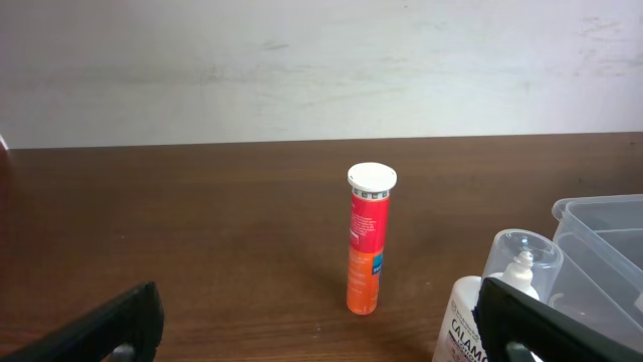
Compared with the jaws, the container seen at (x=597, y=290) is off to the right.
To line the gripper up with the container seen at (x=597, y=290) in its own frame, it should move 20.4 cm right and 10.5 cm down.
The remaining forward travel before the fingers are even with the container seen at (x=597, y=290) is 10.9 cm.
